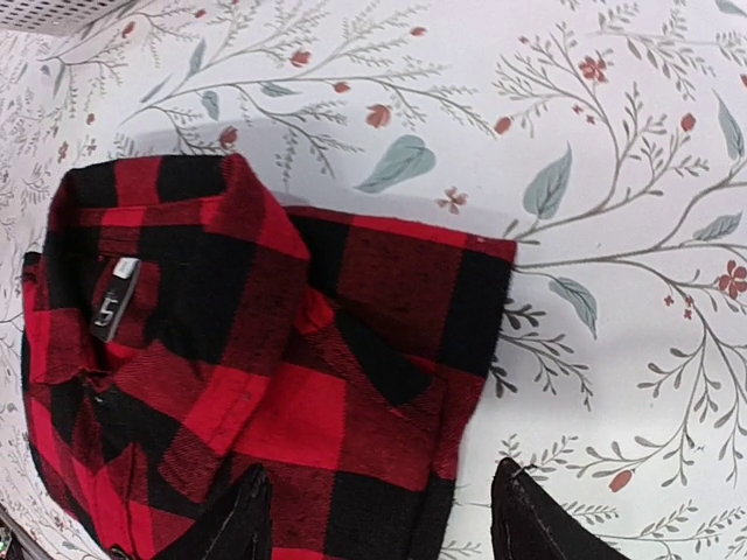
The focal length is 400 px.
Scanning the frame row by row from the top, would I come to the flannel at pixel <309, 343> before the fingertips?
Yes.

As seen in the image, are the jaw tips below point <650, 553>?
No.

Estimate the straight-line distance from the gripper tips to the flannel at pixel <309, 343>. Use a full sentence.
From the fingertips, the distance to the flannel at pixel <309, 343> comes to 2.1in.

